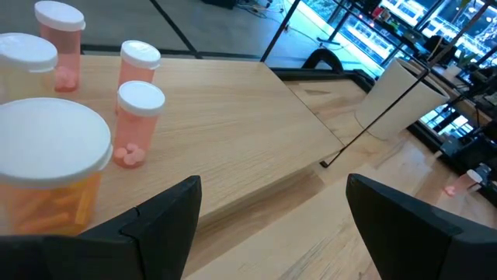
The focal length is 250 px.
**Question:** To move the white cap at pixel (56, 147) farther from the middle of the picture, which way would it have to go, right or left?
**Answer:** left

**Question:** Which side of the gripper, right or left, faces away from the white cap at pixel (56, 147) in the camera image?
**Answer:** right

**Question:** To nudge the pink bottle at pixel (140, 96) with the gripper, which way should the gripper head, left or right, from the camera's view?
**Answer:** left

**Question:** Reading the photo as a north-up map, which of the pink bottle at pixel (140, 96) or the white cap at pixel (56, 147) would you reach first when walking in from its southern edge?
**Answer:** the white cap

